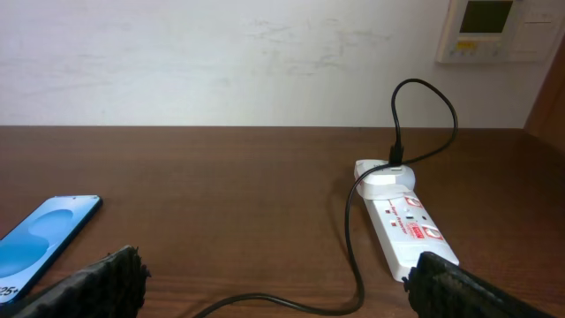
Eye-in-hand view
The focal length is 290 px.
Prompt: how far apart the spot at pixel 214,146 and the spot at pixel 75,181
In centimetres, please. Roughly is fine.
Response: 23 cm

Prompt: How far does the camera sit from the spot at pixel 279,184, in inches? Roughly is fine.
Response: 17 in

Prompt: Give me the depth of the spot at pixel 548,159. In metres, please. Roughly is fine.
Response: 0.52 m

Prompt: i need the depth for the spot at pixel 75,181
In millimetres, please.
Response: 435 mm

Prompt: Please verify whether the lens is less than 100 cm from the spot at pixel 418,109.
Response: Yes

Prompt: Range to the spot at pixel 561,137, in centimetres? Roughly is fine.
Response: 56 cm

